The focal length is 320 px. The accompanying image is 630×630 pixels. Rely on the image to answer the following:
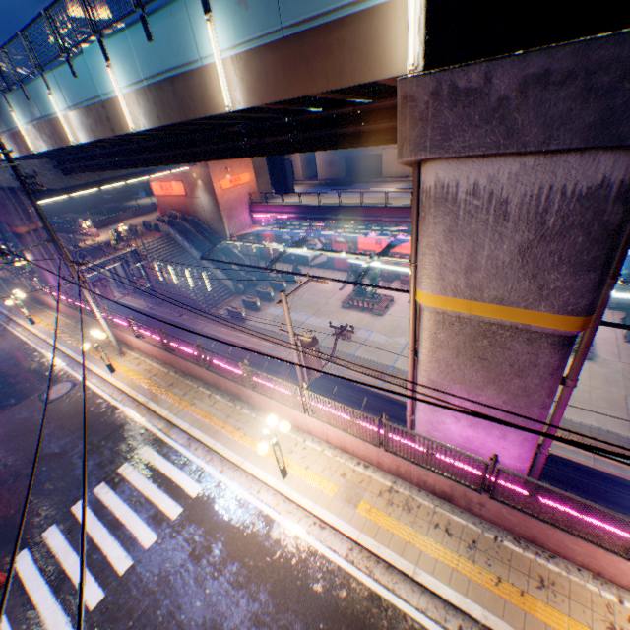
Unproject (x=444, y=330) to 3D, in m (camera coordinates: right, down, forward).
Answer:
(3.11, 0.37, 7.56)

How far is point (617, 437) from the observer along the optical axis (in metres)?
15.2

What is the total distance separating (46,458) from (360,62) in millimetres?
15663

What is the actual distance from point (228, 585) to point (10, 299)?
2951cm

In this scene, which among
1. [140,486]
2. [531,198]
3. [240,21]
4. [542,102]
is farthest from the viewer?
[140,486]

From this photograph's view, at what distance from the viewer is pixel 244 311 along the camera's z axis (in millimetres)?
28734

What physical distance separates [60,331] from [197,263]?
17.1 m

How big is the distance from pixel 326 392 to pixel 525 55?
2012 cm

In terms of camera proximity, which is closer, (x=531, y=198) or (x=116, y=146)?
(x=531, y=198)

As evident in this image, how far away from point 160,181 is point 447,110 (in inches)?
1655

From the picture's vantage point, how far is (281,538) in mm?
8164

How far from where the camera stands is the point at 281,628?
671 cm

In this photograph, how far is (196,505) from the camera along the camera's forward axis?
363 inches

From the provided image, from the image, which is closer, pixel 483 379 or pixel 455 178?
pixel 455 178

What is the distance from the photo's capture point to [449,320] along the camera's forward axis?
736cm

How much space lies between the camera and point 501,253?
5.97 meters

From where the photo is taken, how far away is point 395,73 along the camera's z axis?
6.11 meters

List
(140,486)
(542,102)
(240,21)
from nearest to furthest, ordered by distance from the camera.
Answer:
1. (542,102)
2. (240,21)
3. (140,486)

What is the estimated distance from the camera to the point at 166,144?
1578cm

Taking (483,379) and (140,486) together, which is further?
(140,486)

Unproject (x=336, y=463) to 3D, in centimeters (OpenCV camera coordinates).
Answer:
(64, 448, 952)

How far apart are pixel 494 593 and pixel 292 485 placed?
514 cm

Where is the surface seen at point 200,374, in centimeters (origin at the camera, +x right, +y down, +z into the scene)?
(-481, 250, 1321)
